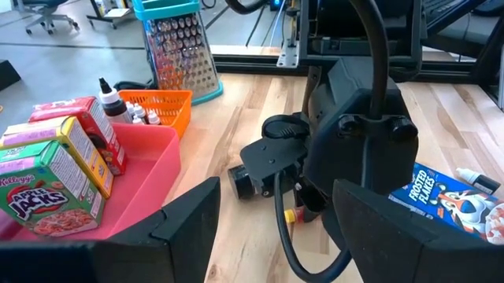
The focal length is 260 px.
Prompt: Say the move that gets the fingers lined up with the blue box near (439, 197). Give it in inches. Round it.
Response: Shift it 8 inches right and 4 inches down.

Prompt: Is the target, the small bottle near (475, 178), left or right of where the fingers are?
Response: Right, judging by the image.

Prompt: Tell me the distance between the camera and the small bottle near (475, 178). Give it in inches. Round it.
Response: About 14 inches from the camera.

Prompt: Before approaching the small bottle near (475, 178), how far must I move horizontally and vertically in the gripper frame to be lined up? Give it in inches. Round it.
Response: Go 12 inches right and 4 inches down.

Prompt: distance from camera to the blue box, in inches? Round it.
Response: Its depth is about 12 inches.

